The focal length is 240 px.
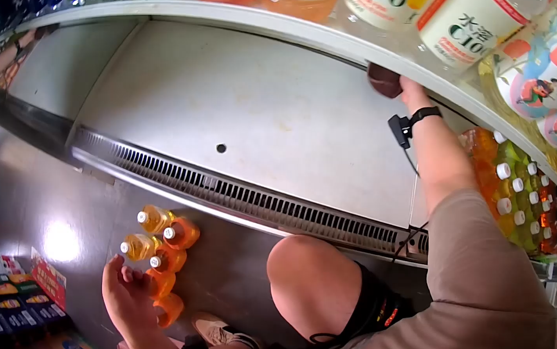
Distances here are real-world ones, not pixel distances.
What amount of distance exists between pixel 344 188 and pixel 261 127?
0.225 meters

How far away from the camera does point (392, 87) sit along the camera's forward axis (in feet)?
1.598

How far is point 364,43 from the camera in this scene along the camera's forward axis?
0.516ft

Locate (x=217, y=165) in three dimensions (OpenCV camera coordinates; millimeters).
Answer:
(-130, -19, 499)

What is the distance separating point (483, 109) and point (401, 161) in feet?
1.303

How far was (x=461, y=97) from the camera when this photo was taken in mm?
159

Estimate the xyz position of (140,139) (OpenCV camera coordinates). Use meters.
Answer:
(-0.362, -0.091, 0.552)

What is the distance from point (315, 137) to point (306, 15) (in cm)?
37.0

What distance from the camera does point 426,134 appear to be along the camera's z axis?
0.365 meters

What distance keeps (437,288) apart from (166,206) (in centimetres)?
88.1

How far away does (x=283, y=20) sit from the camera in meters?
0.159

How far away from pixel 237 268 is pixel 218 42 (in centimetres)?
71.6

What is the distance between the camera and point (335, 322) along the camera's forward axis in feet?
1.227

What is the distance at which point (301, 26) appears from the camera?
0.159 meters

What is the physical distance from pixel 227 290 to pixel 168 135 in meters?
0.561

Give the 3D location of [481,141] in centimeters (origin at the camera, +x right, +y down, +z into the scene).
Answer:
(44.7, -7.8, 39.3)

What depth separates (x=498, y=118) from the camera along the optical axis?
6.22 inches

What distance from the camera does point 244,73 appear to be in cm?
56.3
